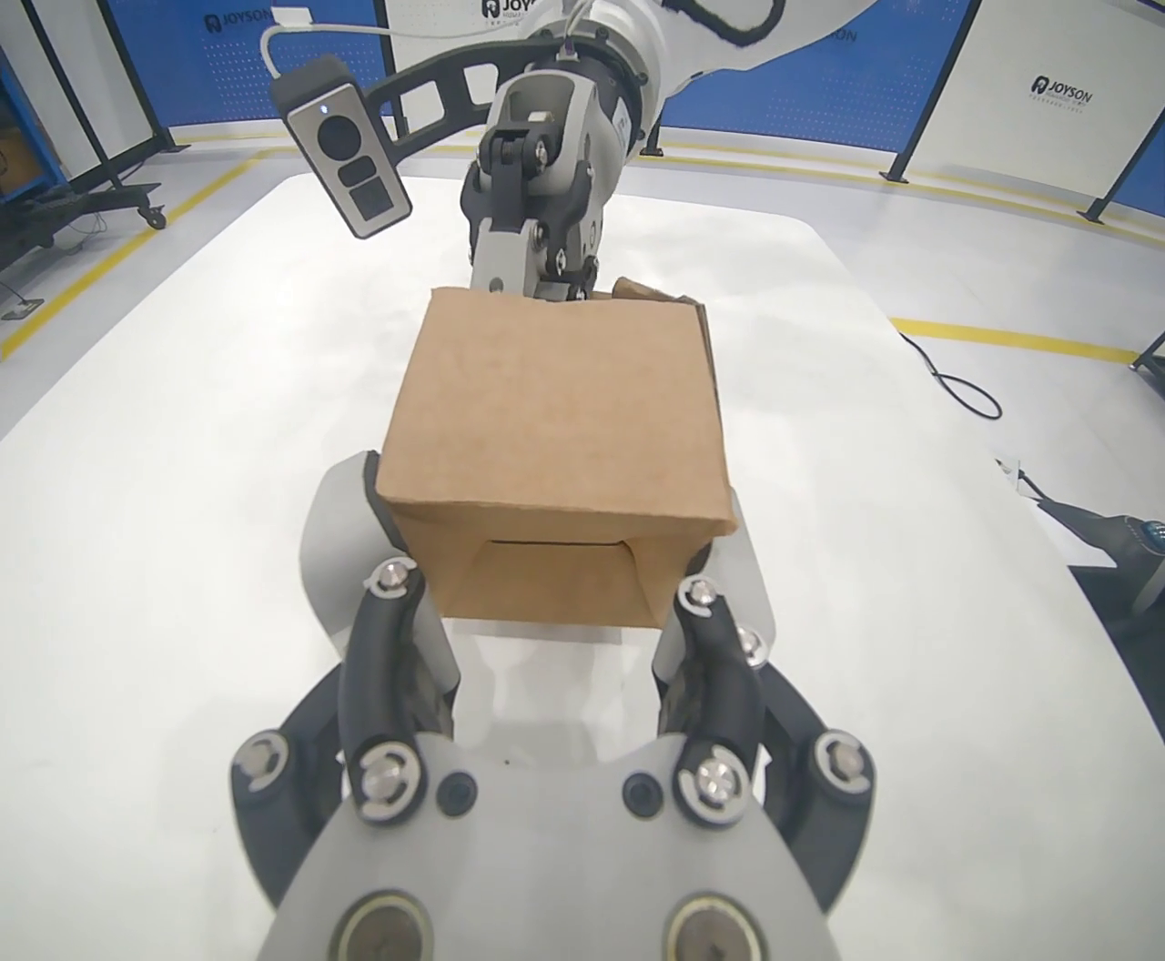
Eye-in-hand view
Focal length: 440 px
Looking at the cardboard at (552, 479), how wide is it?
1: 78 millimetres
2: 43 millimetres
1: 78 millimetres
